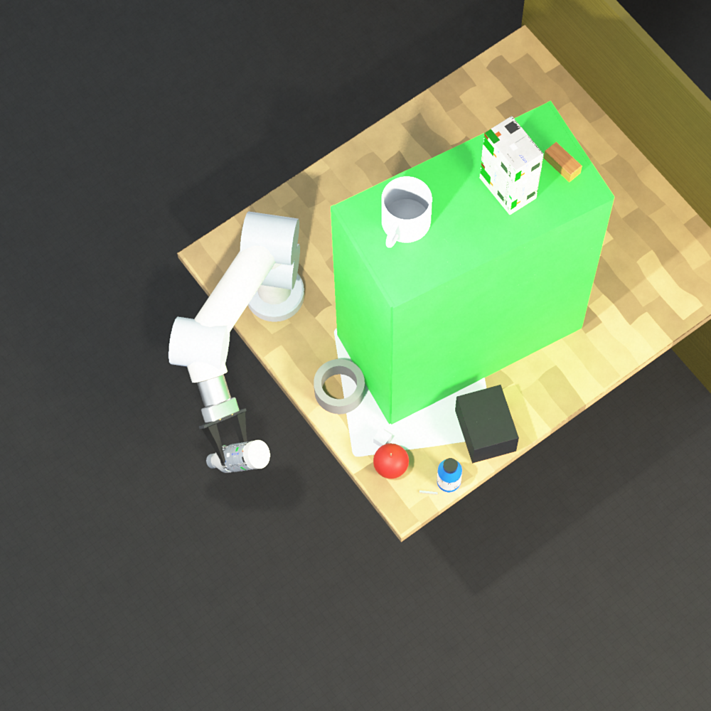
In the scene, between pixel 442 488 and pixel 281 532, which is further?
pixel 281 532

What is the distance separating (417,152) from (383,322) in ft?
2.631

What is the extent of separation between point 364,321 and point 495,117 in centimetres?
79.1

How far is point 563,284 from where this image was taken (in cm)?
378.9

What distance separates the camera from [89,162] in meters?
5.011

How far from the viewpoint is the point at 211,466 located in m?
3.906

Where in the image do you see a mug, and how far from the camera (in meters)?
(406, 210), 3.520 meters

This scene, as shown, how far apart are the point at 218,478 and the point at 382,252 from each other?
4.371 ft

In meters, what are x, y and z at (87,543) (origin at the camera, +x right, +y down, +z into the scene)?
(-0.653, 0.459, 4.605)

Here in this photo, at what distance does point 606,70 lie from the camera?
4159 mm

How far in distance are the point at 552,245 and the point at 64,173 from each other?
1846 millimetres

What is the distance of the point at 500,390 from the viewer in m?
3.944

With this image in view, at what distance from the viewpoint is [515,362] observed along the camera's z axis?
4059mm

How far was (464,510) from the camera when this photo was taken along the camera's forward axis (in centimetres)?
462.7

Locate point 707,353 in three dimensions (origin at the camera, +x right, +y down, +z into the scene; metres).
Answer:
(0.859, -0.004, 4.605)

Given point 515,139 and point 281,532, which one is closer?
point 515,139

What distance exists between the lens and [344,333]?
13.122ft

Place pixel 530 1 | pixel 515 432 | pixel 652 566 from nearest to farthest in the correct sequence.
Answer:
pixel 515 432
pixel 530 1
pixel 652 566

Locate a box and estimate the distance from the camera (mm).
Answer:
[510,165], 3365 mm
